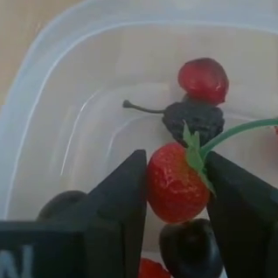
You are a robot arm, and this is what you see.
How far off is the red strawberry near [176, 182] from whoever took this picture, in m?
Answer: Approximately 0.092 metres.
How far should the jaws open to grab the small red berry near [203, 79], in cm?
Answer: About 2.4 centimetres.
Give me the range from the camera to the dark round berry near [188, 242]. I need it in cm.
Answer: Roughly 10.0 centimetres.
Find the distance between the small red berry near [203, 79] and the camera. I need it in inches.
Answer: About 5.0 inches.
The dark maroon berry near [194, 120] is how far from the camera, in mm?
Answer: 118 millimetres, roughly.
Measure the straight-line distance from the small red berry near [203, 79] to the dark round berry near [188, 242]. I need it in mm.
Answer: About 68 millimetres, straight-line.
